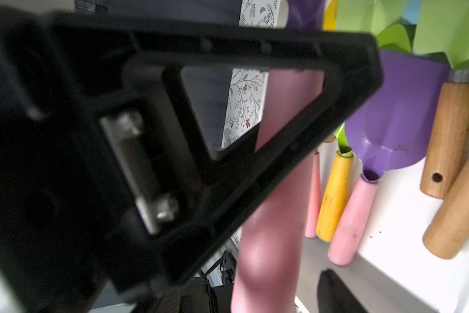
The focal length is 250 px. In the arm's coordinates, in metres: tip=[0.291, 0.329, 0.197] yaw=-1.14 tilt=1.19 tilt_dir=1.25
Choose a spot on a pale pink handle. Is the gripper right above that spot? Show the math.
Pale pink handle: at (271, 250)
Spot straight below the gripper: (463, 248)
Error right in the image: about 0.020 m, after correcting for the viewing angle (in raw pixels, the point is left of the landing spot)
Error up in the image: about 0.015 m
Image right, in the arm's axes = (cos(yaw), sin(yaw)) = (cos(-1.14), sin(-1.14)) = (0.418, -0.909)
Image up, in the arm's axes = (-sin(yaw), cos(yaw)) = (0.909, 0.418)
Move = error right * image right + error up * image up = 0.020 * (0.418, -0.909) + 0.015 * (0.909, 0.418) = (0.022, -0.012) m
Goal = tip + move = (0.291, 0.329) + (0.022, -0.012) = (0.313, 0.317) m
Distance to move = sqrt(0.022^2 + (-0.012)^2) = 0.025 m
Lined up (within 0.02 m)? 0.025 >= 0.02, so no
